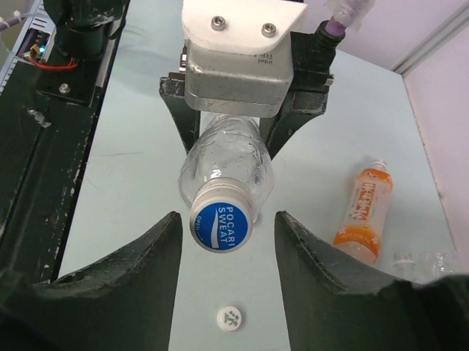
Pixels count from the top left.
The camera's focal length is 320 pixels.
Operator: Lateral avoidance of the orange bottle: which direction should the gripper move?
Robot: Left.
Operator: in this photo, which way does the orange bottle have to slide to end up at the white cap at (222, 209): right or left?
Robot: Left.
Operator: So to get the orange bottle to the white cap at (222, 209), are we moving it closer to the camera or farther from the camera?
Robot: Closer.
